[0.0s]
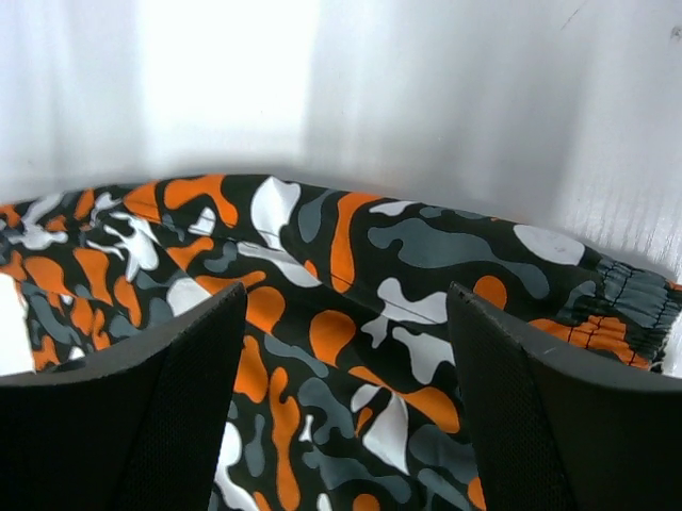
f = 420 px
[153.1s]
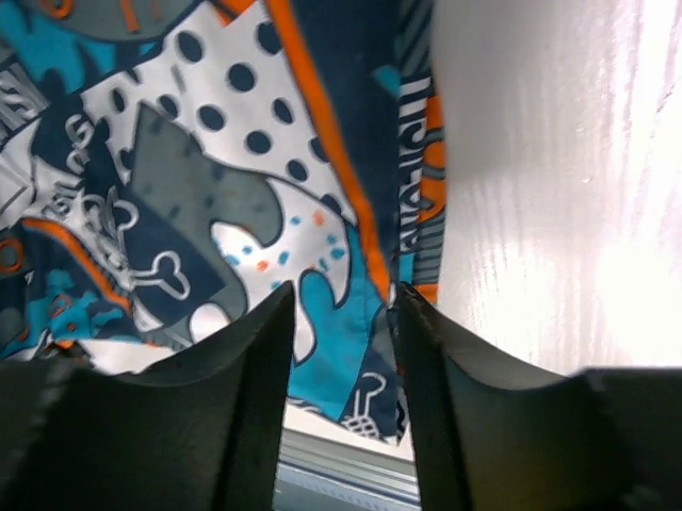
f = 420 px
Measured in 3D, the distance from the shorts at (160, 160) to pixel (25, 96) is eight centimetres.
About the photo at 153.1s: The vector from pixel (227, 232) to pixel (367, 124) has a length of nine centimetres.
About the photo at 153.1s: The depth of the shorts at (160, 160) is nineteen centimetres.
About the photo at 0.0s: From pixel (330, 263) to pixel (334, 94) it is ten centimetres.
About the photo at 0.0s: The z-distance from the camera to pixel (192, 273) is twenty-seven centimetres.
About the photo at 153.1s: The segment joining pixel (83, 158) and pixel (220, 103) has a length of ten centimetres.
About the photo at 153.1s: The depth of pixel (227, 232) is twenty centimetres.
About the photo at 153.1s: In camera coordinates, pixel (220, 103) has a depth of sixteen centimetres.
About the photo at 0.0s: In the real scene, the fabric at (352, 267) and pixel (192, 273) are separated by eleven centimetres, point to point.
